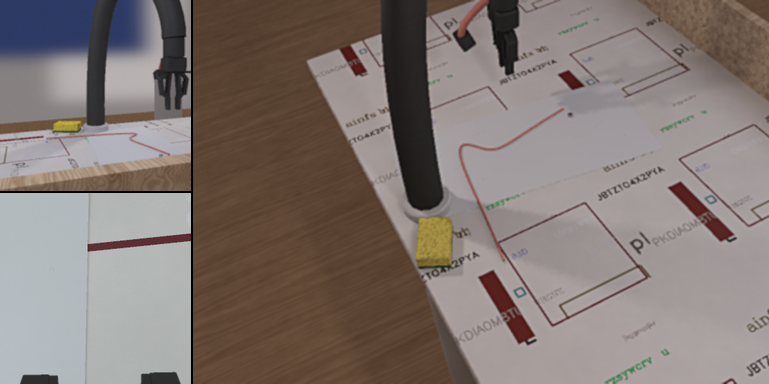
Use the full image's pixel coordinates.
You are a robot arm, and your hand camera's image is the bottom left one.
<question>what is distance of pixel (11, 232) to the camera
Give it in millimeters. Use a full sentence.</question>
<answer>The distance between the lens and pixel (11, 232) is 187 mm.</answer>
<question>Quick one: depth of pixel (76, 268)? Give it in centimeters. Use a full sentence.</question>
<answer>The camera sees pixel (76, 268) at a depth of 19.4 cm.</answer>
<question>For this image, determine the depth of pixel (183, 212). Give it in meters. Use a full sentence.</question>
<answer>Pixel (183, 212) is at a depth of 0.183 m.</answer>
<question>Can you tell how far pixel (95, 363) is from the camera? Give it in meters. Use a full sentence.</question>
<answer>Pixel (95, 363) lies at roughly 0.217 m from the camera.</answer>
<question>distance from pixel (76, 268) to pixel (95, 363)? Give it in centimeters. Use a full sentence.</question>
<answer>The distance of pixel (76, 268) from pixel (95, 363) is about 5.5 cm.</answer>
